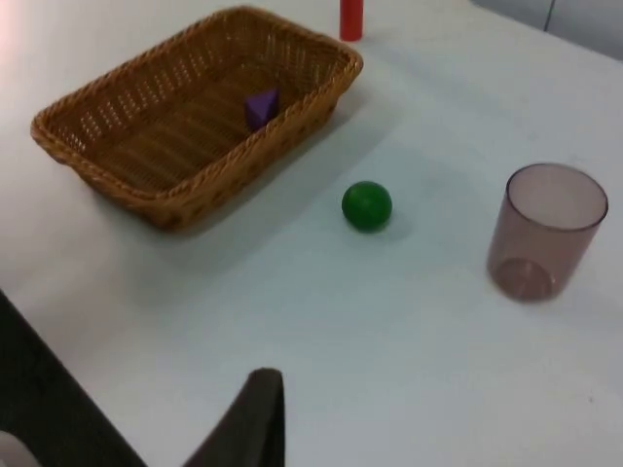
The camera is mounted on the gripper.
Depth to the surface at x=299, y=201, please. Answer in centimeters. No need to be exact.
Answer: 56 cm.
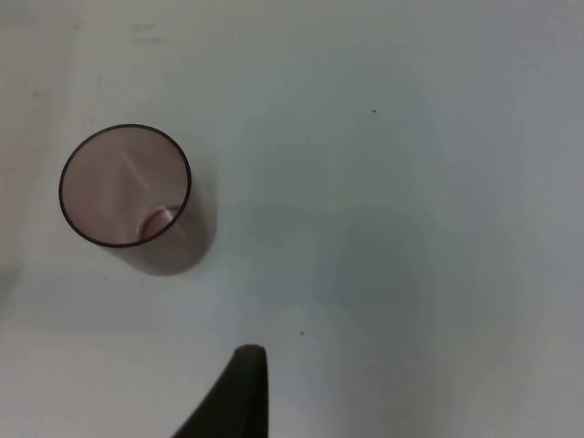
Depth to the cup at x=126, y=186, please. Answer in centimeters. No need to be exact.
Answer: 35 cm.
